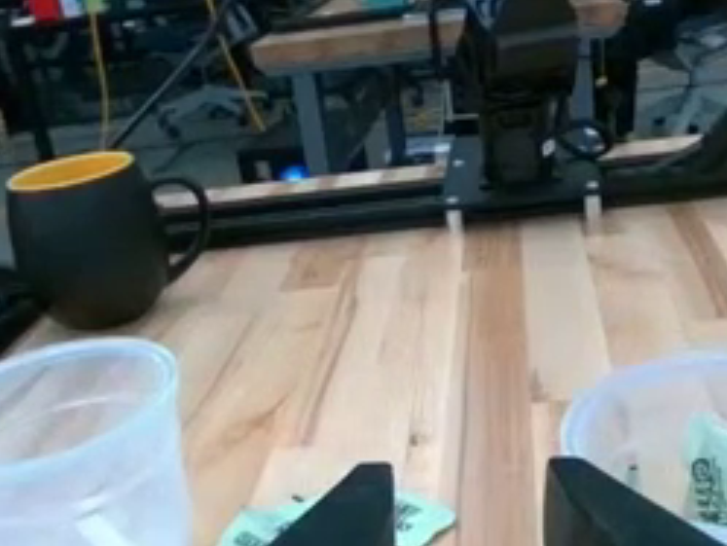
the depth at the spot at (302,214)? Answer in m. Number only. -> 0.800
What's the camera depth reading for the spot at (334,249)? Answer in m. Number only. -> 0.757
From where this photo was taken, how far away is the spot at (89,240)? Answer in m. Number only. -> 0.628
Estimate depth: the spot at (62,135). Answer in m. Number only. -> 5.185
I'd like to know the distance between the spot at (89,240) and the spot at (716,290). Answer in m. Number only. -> 0.402
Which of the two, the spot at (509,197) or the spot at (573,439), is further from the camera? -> spot at (509,197)
